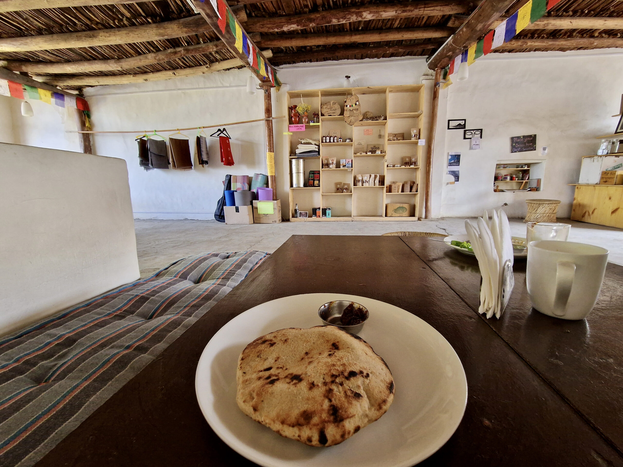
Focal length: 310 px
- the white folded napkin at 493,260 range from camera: 0.45 m
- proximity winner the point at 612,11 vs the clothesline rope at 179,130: the point at 612,11
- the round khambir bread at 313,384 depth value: 0.30 m
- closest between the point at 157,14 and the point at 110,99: the point at 157,14
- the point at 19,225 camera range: 0.81 m
